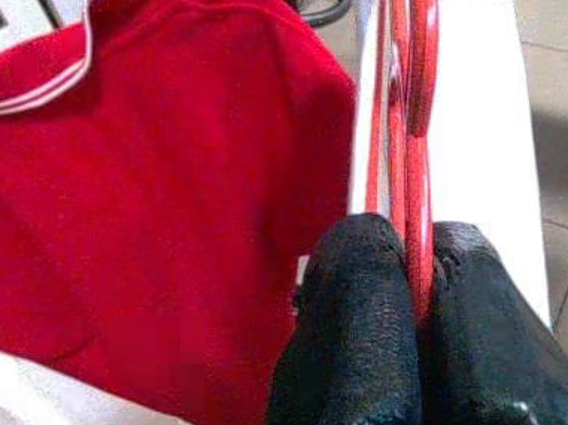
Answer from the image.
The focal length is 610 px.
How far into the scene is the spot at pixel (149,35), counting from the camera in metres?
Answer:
0.347 meters
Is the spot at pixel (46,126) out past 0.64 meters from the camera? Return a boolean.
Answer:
False
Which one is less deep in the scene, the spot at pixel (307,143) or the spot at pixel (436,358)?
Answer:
The spot at pixel (436,358)
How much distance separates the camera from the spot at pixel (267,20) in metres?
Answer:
0.361 meters
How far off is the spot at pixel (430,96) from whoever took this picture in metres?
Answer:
0.084 meters
